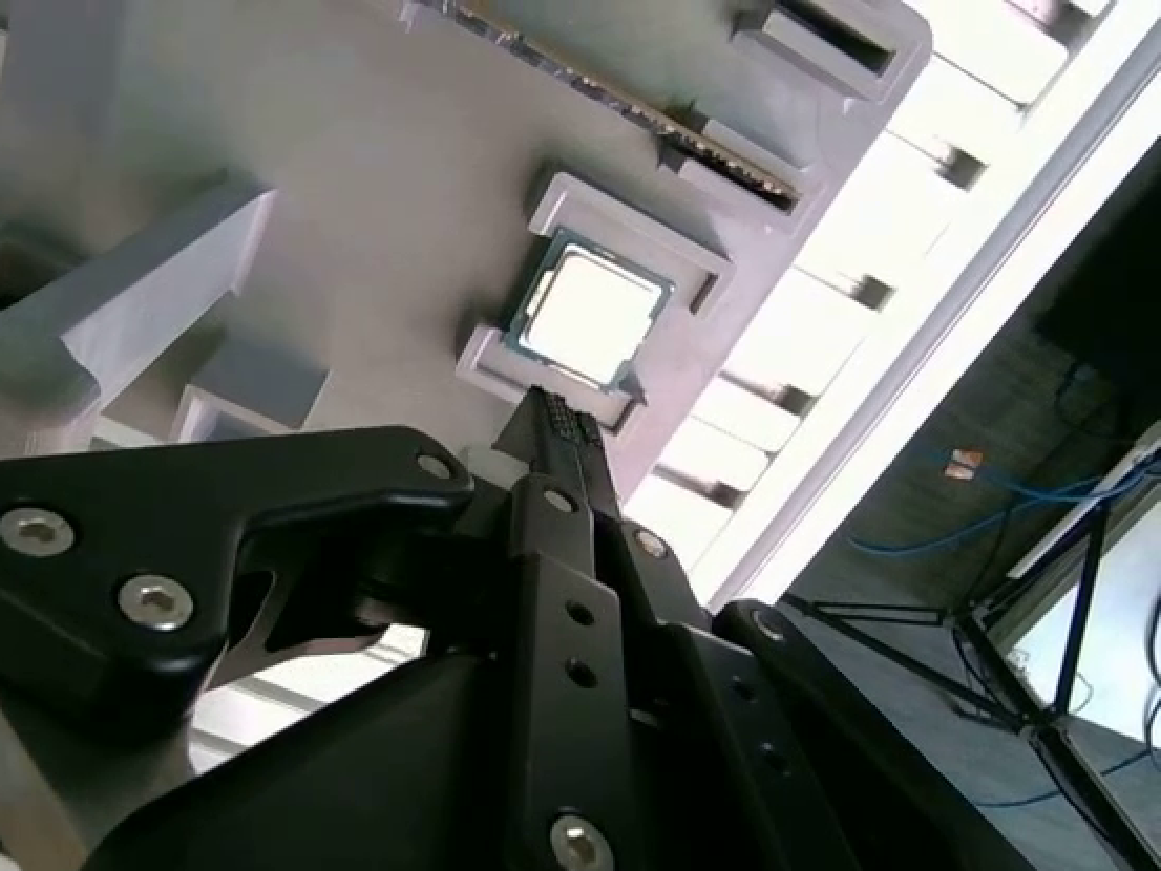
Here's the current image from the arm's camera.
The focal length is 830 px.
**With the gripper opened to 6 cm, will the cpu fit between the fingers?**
Yep

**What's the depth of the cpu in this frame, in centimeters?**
23.4

